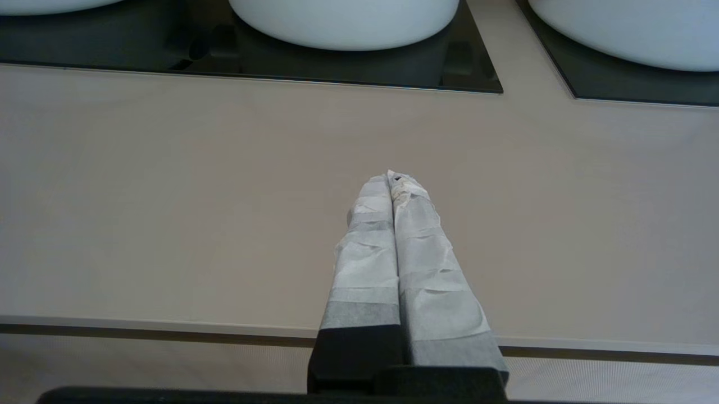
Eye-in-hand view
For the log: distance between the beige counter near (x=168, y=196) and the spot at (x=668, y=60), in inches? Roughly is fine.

roughly 22 inches

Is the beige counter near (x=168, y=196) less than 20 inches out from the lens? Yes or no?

yes

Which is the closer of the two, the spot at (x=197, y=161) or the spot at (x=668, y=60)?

the spot at (x=197, y=161)

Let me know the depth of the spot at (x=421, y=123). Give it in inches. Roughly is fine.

roughly 14 inches

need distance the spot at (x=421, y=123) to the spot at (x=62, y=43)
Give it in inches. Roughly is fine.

roughly 17 inches

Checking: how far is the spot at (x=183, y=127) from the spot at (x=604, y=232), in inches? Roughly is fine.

roughly 15 inches

